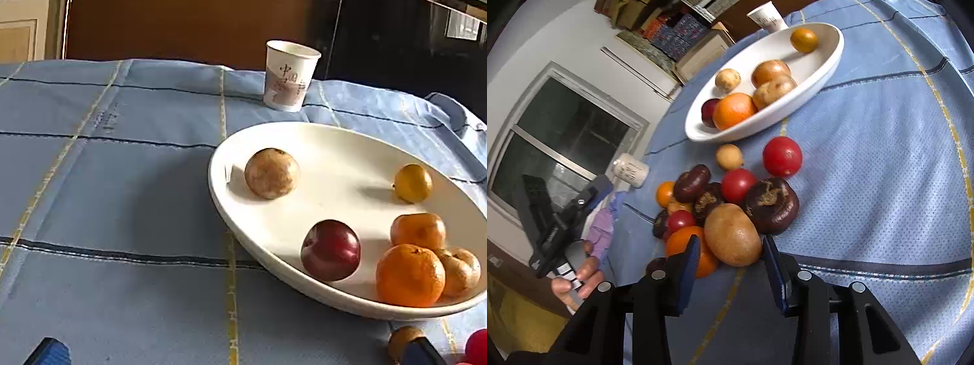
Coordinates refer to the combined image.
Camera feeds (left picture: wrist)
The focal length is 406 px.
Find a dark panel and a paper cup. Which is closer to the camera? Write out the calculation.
Dark panel: at (438, 59), depth ≈ 122.3 cm
Paper cup: at (291, 74), depth ≈ 49.2 cm
Depths: 49.2 < 122.3
Answer: paper cup
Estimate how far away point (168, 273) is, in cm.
26.8
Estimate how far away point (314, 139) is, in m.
0.411
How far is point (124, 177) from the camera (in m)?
0.348
